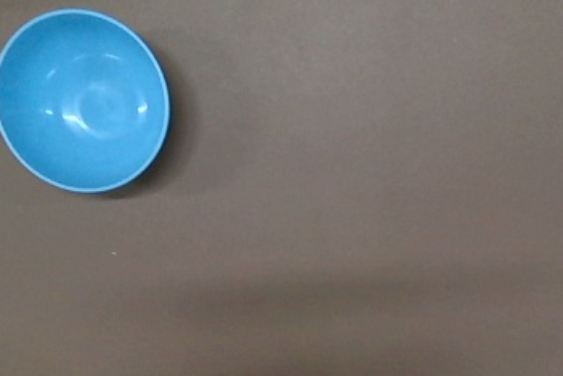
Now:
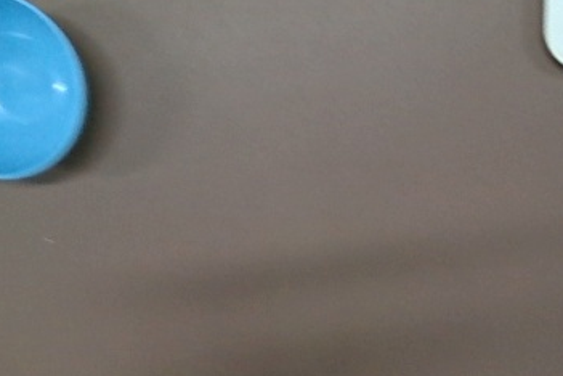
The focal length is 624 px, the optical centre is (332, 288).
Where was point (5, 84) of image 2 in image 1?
[92, 102]
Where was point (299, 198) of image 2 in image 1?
[362, 230]
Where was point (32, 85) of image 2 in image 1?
[118, 105]
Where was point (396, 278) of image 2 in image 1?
[450, 315]
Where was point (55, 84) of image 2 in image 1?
[140, 105]
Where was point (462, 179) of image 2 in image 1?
[522, 222]
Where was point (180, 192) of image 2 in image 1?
[247, 215]
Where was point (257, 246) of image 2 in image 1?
[317, 273]
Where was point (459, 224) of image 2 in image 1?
[515, 266]
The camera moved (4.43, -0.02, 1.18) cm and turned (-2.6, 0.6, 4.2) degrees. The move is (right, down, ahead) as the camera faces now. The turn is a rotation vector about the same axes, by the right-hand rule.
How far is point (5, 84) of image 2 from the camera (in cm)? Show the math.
Match in image 1: (92, 102)
Lens distortion: small
Without the rotation = (92, 102) rotated by (2.6, -0.6, -4.2) degrees = (67, 89)
Disparity in x = 67 - 5 = 62 px
Pixels from centre = 67 - 332 = -265 px
Depth = (focal length * move right - pixels from centre * move ahead) / disparity = (624 * 4.43 - (-265) * 1.18) / 62 = (2764.32 - (-312.7)) / 62 = 3077.02 / 62 = 49.6 cm
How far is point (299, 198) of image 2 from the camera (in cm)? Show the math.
Match in image 1: (362, 230)
Lens distortion: small
Without the rotation = (362, 230) rotated by (2.6, -0.6, -4.2) degrees = (350, 200)
Disparity in x = 350 - 299 = 51 px
Pixels from centre = 350 - 332 = 18 px
Depth = (focal length * move right - pixels from centre * move ahead) / disparity = (624 * 4.43 - 18 * 1.18) / 51 = (2764.32 - 21.24) / 51 = 2743.08 / 51 = 53.8 cm
